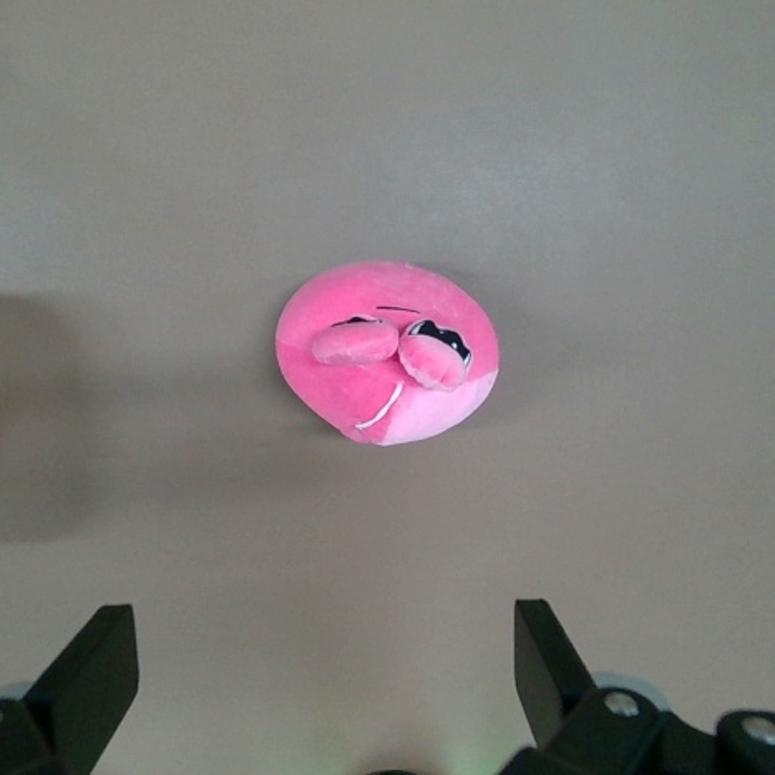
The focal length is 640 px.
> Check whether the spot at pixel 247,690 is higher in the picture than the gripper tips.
no
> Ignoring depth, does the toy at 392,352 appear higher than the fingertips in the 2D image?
yes
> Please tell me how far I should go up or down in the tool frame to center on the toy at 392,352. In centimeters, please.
up: 4.4 cm
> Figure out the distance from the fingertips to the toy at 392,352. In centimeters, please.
approx. 30.5 cm
